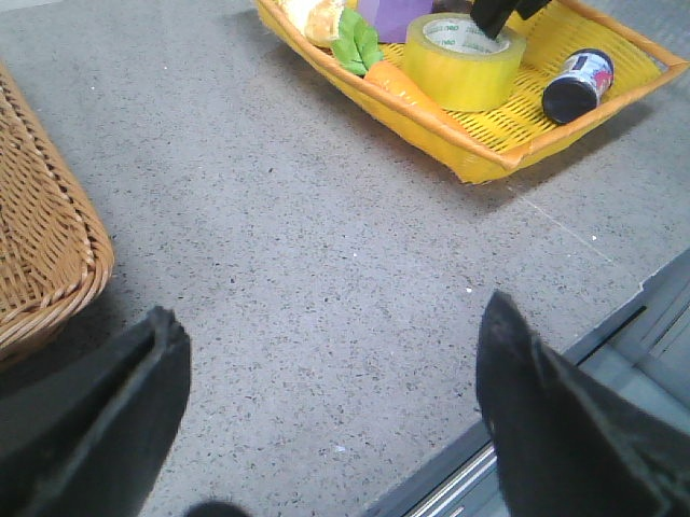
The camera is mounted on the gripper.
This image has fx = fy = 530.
Depth reading at the spot at pixel (402,415)? No need to be exact. 285 millimetres
Which lies at a shorter distance from the camera: the spot at pixel (260,395) or the spot at pixel (292,210)? The spot at pixel (260,395)
What distance is the spot at pixel (119,500) from the camera at? No need to be exact. 82 millimetres
Estimate how far from the lens the spot at pixel (640,470) is. No need to be exact. 65 millimetres
What's the distance to the spot at pixel (105,488) from the camera position? No need to be exact. 77 millimetres
Give me the depth of the spot at pixel (576,424). No need to be exact. 78 millimetres
